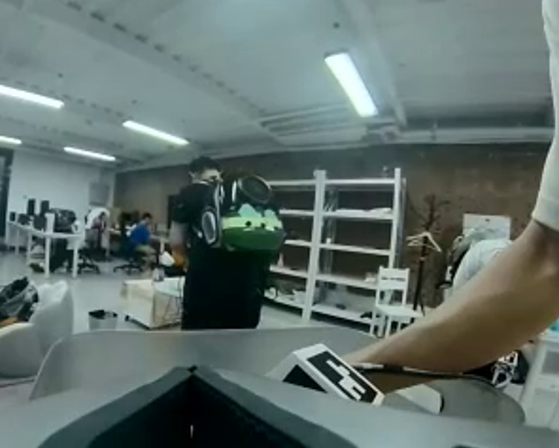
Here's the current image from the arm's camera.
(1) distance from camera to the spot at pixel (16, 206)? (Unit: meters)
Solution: About 3.56m.
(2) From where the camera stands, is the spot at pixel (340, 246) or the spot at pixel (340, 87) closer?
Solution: The spot at pixel (340, 87).
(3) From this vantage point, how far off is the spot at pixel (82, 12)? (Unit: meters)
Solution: About 1.74m.
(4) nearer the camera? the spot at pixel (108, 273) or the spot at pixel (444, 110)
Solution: The spot at pixel (444, 110).
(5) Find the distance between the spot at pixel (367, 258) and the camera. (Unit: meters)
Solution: About 4.19m.
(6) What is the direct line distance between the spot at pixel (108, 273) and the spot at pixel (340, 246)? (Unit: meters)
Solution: About 3.85m.
